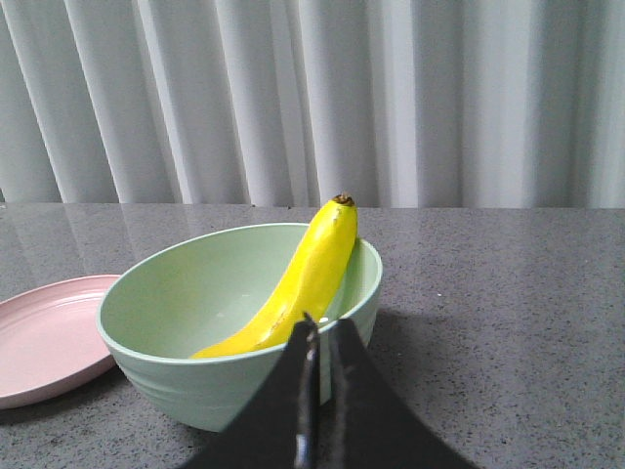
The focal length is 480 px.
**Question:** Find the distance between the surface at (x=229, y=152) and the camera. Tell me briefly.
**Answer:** About 828 mm.

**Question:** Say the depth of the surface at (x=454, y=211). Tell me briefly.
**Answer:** Depth: 687 mm.

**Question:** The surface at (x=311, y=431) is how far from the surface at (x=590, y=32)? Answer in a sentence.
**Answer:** It comes to 670 mm.

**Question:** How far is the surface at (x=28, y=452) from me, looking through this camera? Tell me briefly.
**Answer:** Roughly 339 mm from the viewpoint.

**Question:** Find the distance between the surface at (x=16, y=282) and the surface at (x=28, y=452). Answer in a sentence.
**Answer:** It comes to 356 mm.

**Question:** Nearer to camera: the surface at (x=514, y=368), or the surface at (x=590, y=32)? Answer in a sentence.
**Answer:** The surface at (x=514, y=368) is nearer the lens.

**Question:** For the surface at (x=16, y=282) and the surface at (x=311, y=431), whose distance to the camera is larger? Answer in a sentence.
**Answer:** The surface at (x=16, y=282) is the farther one.

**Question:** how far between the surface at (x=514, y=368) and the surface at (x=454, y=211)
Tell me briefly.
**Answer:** 351 mm or so.

